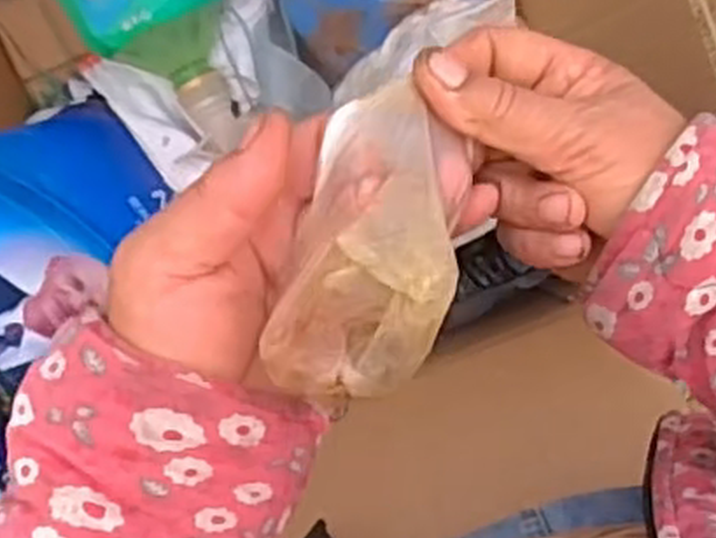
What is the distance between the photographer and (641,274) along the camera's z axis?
330 millimetres

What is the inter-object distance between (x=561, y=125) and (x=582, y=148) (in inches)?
0.42

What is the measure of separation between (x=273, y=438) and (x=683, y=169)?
16.2 cm

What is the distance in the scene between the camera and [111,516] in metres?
0.317

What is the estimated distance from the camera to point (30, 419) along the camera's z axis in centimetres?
33.3

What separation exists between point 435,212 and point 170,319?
0.289 feet

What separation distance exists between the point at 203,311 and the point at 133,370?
0.090ft

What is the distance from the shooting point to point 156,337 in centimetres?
31.7

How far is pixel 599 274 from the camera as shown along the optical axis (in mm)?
343

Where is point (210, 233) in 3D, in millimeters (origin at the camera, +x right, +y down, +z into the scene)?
(-43, -10, 312)

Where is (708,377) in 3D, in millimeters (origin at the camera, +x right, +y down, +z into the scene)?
(125, 39, 344)

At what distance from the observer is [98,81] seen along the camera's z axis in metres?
0.732

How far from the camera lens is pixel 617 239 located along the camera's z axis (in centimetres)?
33.1

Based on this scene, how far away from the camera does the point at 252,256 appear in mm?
335

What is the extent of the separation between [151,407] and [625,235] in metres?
0.162

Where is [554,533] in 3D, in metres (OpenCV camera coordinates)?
(0.091, 0.122, 0.451)

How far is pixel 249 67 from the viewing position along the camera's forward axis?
2.274ft
